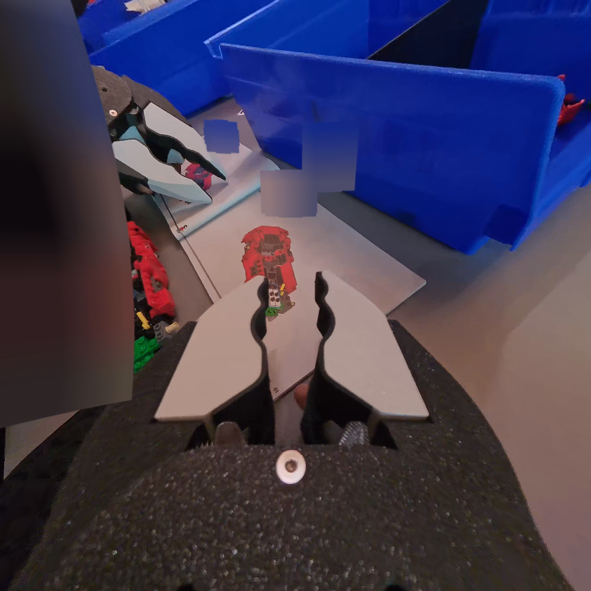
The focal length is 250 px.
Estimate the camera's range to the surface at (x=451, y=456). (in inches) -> Approximately 2.1 inches
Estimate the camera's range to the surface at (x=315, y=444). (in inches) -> Approximately 5.2 inches
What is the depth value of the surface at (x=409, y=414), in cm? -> Approximately 6.3 centimeters
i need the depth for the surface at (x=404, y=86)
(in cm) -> Approximately 11.3 centimeters
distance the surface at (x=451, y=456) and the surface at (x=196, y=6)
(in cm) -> Approximately 51.0 centimeters
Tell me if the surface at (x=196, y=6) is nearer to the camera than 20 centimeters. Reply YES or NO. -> NO
